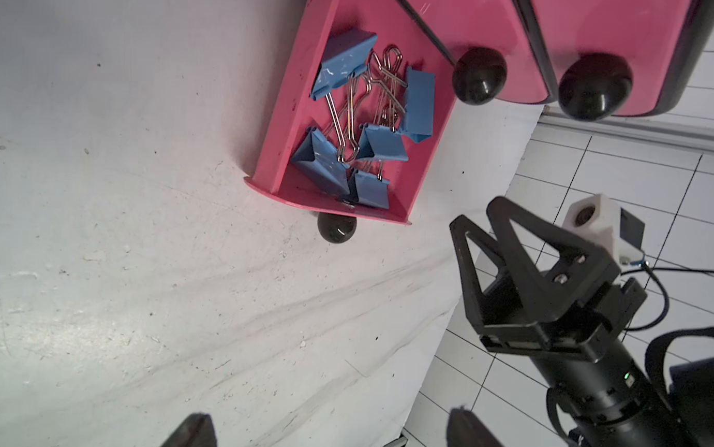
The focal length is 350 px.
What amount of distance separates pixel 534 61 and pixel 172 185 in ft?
0.70

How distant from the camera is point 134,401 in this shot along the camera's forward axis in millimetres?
202

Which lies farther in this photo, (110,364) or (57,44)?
(110,364)

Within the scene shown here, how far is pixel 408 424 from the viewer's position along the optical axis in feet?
2.62

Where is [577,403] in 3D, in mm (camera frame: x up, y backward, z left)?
(-108, -240, -139)

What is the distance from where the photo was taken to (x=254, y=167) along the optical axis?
222 millimetres

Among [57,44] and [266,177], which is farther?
[266,177]

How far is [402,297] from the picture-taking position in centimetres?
51.3

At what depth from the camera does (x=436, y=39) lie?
21.6 cm

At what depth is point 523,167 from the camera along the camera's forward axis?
838 millimetres

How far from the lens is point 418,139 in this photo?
0.31 m

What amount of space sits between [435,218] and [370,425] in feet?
1.11

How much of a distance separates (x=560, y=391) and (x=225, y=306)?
0.23m

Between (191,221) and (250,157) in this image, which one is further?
(250,157)

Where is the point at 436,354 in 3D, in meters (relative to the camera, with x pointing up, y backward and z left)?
(-0.281, -0.823, -0.176)

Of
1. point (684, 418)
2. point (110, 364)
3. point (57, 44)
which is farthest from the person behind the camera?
point (684, 418)

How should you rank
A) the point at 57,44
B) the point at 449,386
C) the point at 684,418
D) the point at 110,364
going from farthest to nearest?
the point at 449,386 → the point at 684,418 → the point at 110,364 → the point at 57,44

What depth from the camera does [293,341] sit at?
1.061ft

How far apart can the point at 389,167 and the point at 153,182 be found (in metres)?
0.21

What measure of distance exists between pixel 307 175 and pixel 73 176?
136mm

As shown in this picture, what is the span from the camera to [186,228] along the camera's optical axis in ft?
0.64

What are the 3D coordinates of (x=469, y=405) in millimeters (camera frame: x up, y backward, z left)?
(-356, -757, -229)

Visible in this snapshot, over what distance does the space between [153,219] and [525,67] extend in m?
0.23
